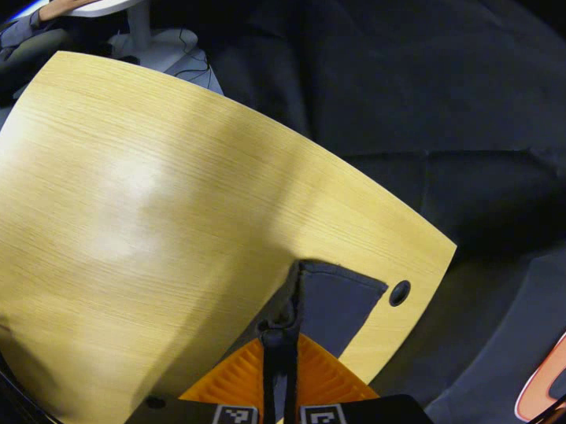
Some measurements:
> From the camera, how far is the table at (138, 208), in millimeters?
216 mm
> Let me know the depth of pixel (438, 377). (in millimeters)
346 mm
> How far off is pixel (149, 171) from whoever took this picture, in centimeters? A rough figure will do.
21 cm
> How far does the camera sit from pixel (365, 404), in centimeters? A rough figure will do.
5 cm
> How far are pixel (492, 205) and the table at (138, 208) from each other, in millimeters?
683 mm
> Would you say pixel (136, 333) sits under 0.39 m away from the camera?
yes
